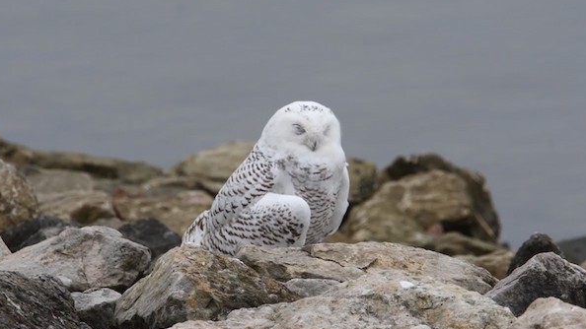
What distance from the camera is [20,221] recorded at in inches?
705

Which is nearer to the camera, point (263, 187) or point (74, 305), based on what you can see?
point (74, 305)

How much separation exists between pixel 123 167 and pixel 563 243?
320 inches

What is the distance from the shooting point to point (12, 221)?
17.8m

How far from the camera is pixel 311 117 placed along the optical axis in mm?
12797

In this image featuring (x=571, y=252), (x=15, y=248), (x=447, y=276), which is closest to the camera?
(x=447, y=276)

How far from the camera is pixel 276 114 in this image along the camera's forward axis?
42.6 ft

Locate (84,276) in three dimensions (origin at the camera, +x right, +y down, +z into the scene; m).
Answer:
(-1.48, 0.79, 12.09)

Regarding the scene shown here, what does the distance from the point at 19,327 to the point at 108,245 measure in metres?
2.93

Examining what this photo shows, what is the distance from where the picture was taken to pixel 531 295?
10.5 metres

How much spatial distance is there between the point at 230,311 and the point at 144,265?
235 centimetres

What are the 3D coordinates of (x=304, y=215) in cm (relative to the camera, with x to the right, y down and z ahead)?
(8, 38, 1280)

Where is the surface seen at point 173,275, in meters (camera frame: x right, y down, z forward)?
(-0.72, 0.67, 10.29)

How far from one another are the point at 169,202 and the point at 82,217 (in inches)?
128

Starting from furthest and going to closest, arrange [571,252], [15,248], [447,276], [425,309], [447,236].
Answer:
[571,252] → [447,236] → [15,248] → [447,276] → [425,309]

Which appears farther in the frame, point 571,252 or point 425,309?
point 571,252

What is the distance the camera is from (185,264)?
10374 millimetres

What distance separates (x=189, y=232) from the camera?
1373 centimetres

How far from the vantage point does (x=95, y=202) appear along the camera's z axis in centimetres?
2233

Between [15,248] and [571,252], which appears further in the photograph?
[571,252]

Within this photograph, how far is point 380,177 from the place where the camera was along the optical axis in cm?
2909

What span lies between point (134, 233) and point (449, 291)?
775cm

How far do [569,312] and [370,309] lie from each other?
1242mm
